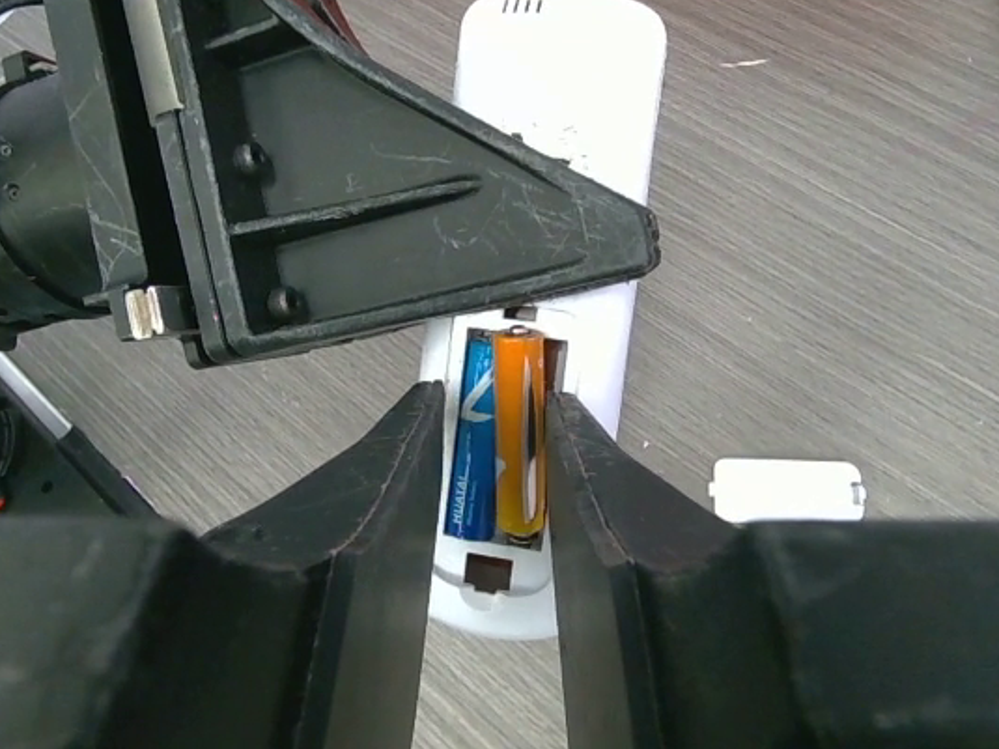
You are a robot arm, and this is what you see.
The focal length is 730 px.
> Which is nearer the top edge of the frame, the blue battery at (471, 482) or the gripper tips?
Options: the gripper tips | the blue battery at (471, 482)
the gripper tips
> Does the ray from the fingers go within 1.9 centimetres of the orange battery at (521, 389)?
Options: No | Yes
Yes
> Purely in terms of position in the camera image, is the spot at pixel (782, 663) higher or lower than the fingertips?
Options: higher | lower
lower
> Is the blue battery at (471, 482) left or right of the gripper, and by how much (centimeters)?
Left: 0.4 centimetres
